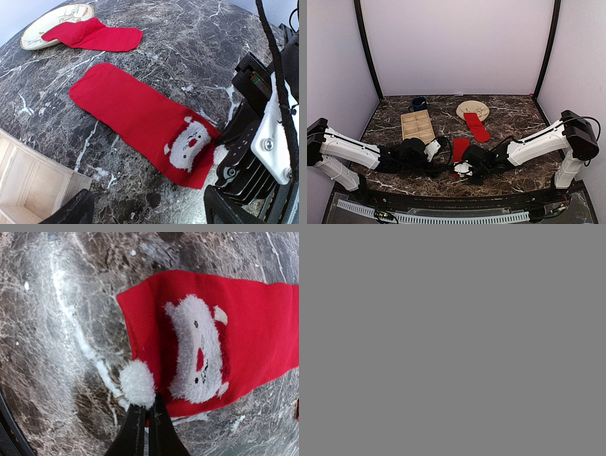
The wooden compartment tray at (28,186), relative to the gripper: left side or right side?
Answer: Looks like left.
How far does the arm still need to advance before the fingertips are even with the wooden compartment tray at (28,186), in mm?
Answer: Something like 38 mm.
